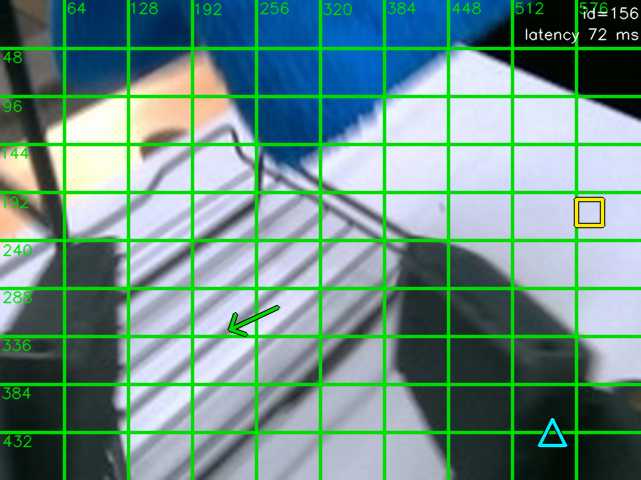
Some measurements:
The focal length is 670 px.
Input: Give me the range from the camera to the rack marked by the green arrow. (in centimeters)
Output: 36.2
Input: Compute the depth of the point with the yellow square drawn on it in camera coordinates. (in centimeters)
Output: 47.0
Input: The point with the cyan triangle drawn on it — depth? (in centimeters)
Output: 7.7
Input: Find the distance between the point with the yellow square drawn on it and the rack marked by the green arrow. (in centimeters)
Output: 25.1
